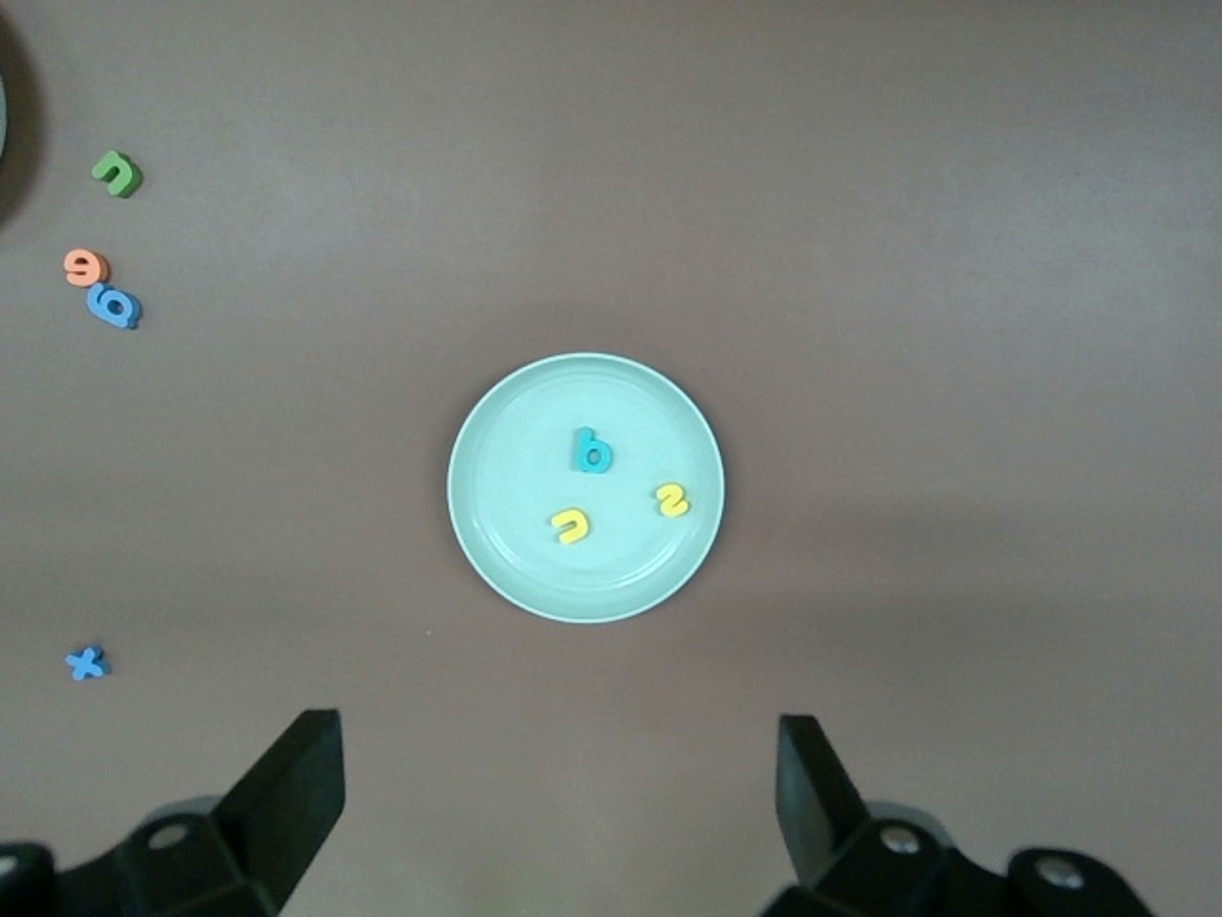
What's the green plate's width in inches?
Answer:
7.9 inches
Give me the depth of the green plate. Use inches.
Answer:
22.0 inches
